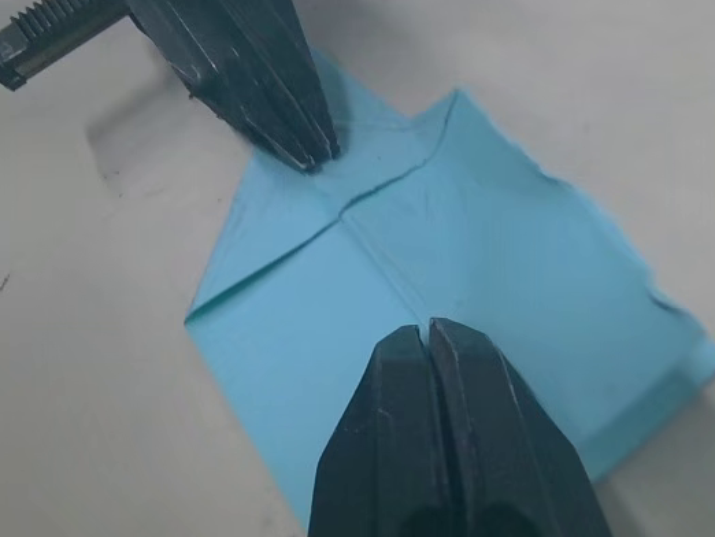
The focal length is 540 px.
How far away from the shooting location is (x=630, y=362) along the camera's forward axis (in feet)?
0.287

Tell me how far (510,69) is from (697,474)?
98 millimetres

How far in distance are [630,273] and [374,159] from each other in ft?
0.203

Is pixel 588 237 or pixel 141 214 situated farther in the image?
pixel 141 214

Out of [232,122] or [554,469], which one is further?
[232,122]

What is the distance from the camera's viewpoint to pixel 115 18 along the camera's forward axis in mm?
149

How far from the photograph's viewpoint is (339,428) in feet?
0.235

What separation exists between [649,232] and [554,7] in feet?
0.232

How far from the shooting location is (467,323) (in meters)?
0.100

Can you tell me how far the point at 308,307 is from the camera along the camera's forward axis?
114 millimetres

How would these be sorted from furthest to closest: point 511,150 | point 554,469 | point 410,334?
point 511,150 → point 410,334 → point 554,469

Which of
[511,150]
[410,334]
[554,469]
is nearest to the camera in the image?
[554,469]

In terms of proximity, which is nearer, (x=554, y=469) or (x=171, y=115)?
(x=554, y=469)

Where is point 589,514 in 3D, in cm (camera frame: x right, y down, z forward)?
(2.6, 2.8, 5.8)

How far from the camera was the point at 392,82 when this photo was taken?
14.1cm

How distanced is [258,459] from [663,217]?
0.303 ft

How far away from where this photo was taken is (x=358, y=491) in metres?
0.061

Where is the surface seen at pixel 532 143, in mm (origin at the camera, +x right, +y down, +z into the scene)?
(39, -28, 119)

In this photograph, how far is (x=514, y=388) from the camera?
0.071 metres

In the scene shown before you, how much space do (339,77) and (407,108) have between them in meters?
0.024

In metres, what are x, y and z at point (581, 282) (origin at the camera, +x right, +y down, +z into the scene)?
(0.041, 0.003, 0.097)

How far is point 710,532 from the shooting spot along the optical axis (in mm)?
78

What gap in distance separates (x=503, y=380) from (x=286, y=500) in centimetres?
5.2
